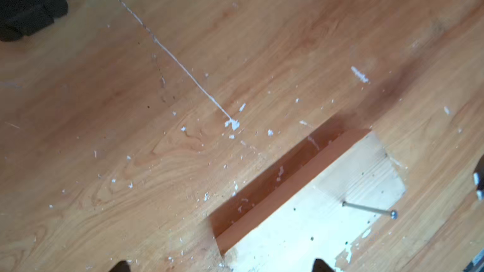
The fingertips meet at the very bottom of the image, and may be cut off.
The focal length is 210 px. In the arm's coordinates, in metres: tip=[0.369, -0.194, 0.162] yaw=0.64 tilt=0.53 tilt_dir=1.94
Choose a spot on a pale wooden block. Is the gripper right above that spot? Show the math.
Pale wooden block: at (269, 248)
Going straight down, the gripper lands at: (201, 204)
Gap right in the image ≈ 0.065 m
Gap up in the image ≈ -0.036 m
Image right, in the arm's axes = (cos(yaw), sin(yaw)) = (cos(0.64), sin(0.64)) = (0.802, 0.597)
Image up, in the arm's axes = (-sin(yaw), cos(yaw)) = (-0.597, 0.802)
Move = gap right × image right + gap up × image up = 0.065 × (0.802, 0.597) + (-0.036) × (-0.597, 0.802) = (0.074, 0.010) m
Target = tip + move = (0.369, -0.194) + (0.074, 0.010) = (0.443, -0.184) m
Distance to move = √(0.074² + 0.010²) = 0.075 m
Lined up (within 0.02 m)? 0.075 ≥ 0.02, so no
